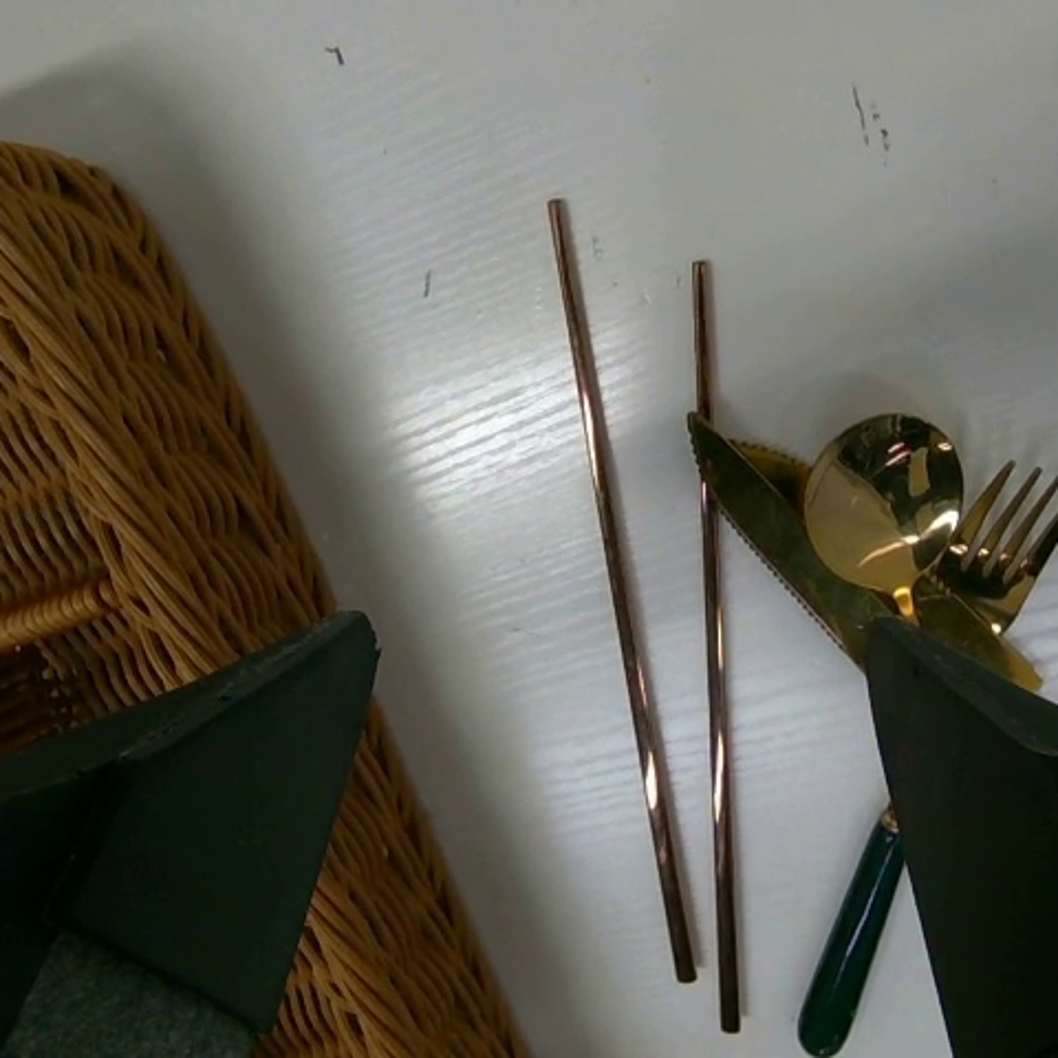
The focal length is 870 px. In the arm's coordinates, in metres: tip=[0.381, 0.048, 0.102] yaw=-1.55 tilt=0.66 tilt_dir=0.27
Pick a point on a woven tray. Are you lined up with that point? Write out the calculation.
Woven tray: pixel (117, 549)
Going straight down, the gripper lands at: (690, 521)
Error right in the picture ≈ -0.121 m
Error up in the picture ≈ 0.003 m
Picture right, in the arm's axes = (cos(yaw), sin(yaw)) = (cos(-1.55), sin(-1.55)) = (0.021, -1.000)
Picture up, in the arm's axes = (-sin(yaw), cos(yaw)) = (1.000, 0.021)
Move = error right × picture right + error up × picture up = -0.121 × (0.021, -1.000) + 0.003 × (1.000, 0.021) = (0.000, 0.121) m
Goal = tip + move = (0.381, 0.048) + (0.000, 0.121) = (0.381, 0.169) m
Distance to move = √(0.000² + 0.121²) = 0.121 m
Lined up (within 0.02 m)? 0.121 ≥ 0.02, so no
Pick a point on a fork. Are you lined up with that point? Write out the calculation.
Fork: pixel (986, 571)
Going straight down, the gripper lands at: (690, 521)
Error right in the picture ≈ 0.076 m
Error up in the picture ≈ -0.010 m
Picture right, in the arm's axes = (cos(yaw), sin(yaw)) = (cos(-1.55), sin(-1.55)) = (0.021, -1.000)
Picture up, in the arm's axes = (-sin(yaw), cos(yaw)) = (1.000, 0.021)
Move = error right × picture right + error up × picture up = 0.076 × (0.021, -1.000) + (-0.010) × (1.000, 0.021) = (-0.008, -0.076) m
Goal = tip + move = (0.381, 0.048) + (-0.008, -0.076) = (0.373, -0.028) m
Distance to move = √((-0.008)² + (-0.076)²) = 0.076 m
Lined up (within 0.02 m)? 0.076 ≥ 0.02, so no
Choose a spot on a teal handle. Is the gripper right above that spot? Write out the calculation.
Teal handle: pixel (838, 981)
Going straight down, the gripper lands at: (690, 521)
Error right in the picture ≈ 0.046 m
Error up in the picture ≈ -0.137 m
Picture right, in the arm's axes = (cos(yaw), sin(yaw)) = (cos(-1.55), sin(-1.55)) = (0.021, -1.000)
Picture up, in the arm's axes = (-sin(yaw), cos(yaw)) = (1.000, 0.021)
Move = error right × picture right + error up × picture up = 0.046 × (0.021, -1.000) + (-0.137) × (1.000, 0.021) = (-0.136, -0.049) m
Goal = tip + move = (0.381, 0.048) + (-0.136, -0.049) = (0.245, -0.001) m
Distance to move = √((-0.136)² + (-0.049)²) = 0.145 m
Lined up (within 0.02 m)? 0.145 ≥ 0.02, so no
